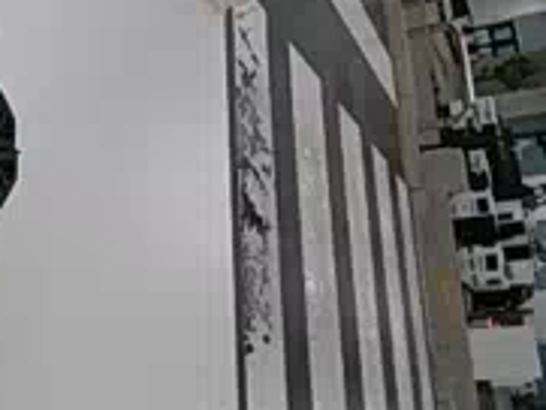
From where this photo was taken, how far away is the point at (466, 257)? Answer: 8.93 m.
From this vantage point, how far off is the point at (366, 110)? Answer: 5.24 m.
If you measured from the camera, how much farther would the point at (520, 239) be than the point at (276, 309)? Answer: 6.66 m.
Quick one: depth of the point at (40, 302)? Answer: 0.37 m.
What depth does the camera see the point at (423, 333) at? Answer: 6.18 m.
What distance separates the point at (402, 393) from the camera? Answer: 4.92 m.
